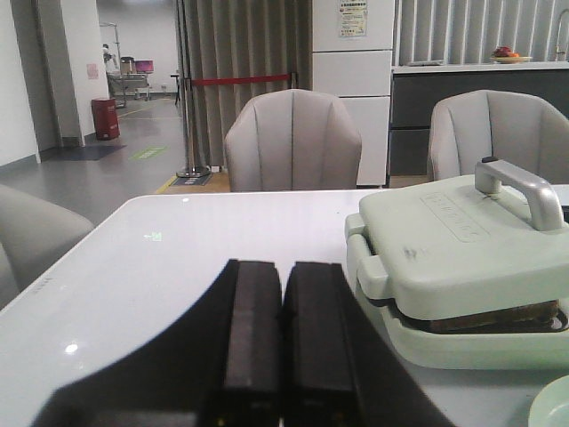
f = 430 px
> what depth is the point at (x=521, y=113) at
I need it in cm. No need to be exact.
approx. 135 centimeters
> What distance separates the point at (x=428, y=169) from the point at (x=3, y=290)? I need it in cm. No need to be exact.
approx. 107 centimeters
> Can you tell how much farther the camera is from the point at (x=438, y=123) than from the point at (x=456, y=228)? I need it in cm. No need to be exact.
approx. 91 centimeters
